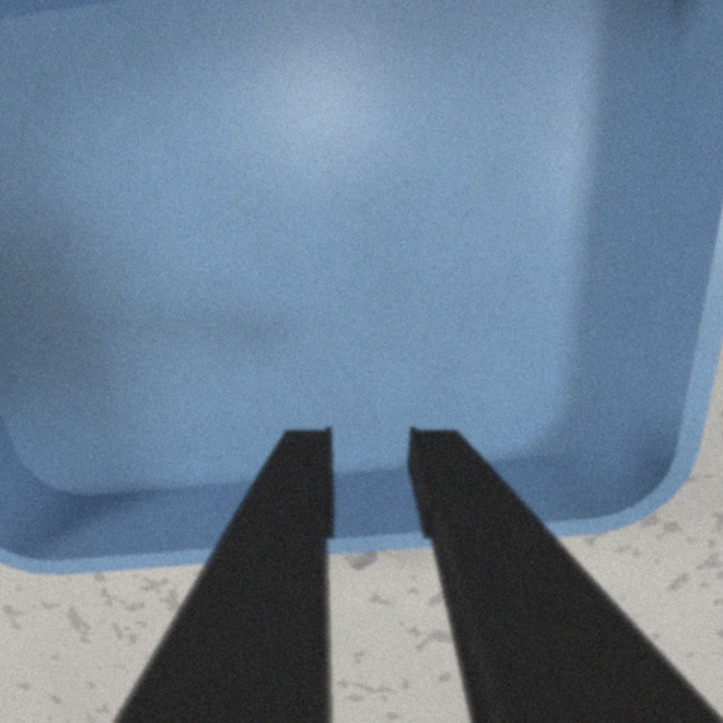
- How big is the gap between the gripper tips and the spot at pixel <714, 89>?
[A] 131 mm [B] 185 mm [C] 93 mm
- [C] 93 mm
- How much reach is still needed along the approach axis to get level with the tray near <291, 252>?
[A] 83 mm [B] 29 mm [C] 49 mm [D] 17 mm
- [C] 49 mm
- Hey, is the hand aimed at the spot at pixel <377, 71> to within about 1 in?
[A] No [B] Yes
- [A] No
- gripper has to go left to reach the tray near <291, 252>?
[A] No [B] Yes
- [B] Yes
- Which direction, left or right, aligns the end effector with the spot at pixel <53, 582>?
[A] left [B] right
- [A] left
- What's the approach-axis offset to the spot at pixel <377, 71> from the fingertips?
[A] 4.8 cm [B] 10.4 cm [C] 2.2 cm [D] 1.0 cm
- [A] 4.8 cm
